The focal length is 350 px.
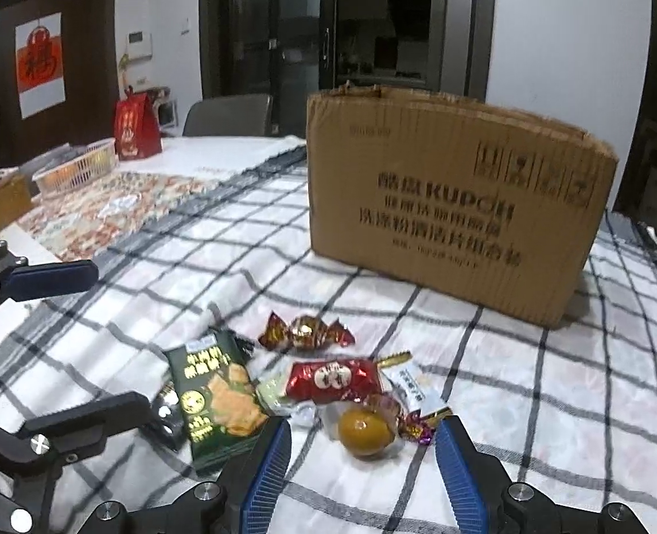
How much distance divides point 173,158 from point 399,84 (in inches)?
117.91

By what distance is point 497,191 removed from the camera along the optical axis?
0.710 feet

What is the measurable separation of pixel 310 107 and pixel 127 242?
0.961 ft

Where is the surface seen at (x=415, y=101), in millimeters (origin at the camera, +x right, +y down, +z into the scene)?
(88, -182, 345)

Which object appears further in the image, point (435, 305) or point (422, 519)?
point (435, 305)

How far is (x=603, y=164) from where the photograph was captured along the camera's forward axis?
0.166 metres

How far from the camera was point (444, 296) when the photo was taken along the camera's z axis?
0.284 m

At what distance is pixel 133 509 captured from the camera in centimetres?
13.7

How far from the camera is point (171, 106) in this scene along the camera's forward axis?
6.538ft

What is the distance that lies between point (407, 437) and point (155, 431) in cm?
14.9

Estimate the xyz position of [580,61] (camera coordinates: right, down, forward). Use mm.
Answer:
(851, -802, 873)

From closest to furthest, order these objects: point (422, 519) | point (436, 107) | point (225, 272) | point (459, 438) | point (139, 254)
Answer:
point (459, 438) < point (422, 519) < point (436, 107) < point (225, 272) < point (139, 254)

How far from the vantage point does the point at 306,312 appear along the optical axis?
0.892ft

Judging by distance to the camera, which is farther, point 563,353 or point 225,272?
point 225,272

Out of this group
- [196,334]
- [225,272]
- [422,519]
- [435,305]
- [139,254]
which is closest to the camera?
[422,519]

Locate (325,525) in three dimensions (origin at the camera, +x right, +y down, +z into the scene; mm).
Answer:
(-4, 121, 136)

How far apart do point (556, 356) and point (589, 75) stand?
4.171ft

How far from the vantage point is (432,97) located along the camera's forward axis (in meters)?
0.336

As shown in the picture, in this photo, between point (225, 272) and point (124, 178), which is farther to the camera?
point (124, 178)

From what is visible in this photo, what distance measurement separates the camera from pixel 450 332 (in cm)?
24.8

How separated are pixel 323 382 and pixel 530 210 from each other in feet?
0.574

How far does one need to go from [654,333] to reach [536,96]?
3.823 feet

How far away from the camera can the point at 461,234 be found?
0.814ft
